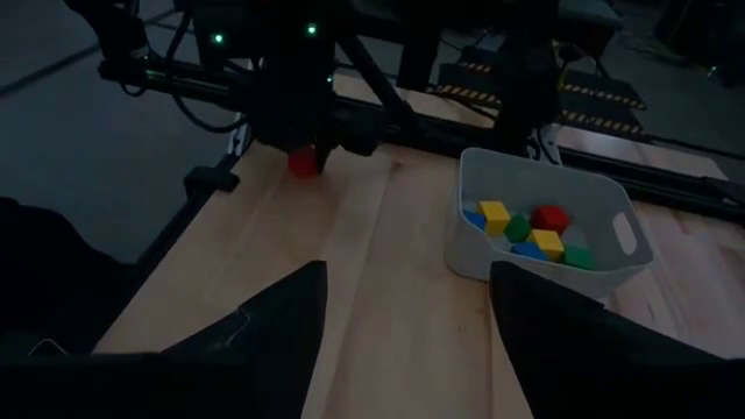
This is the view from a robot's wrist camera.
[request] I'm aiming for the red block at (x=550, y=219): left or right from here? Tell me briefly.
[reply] That's right.
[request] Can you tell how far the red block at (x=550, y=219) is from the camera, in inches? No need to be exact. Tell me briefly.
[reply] Its depth is about 18 inches.
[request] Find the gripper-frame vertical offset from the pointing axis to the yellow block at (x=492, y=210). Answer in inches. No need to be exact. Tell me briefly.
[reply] Move the gripper 4 inches down.
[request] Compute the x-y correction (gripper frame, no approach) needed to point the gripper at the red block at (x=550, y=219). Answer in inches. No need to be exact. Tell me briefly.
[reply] Go 8 inches right and 4 inches down.
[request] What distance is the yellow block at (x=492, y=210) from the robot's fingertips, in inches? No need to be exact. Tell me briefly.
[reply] About 14 inches from the yellow block at (x=492, y=210).
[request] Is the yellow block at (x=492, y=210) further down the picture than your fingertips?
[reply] No.
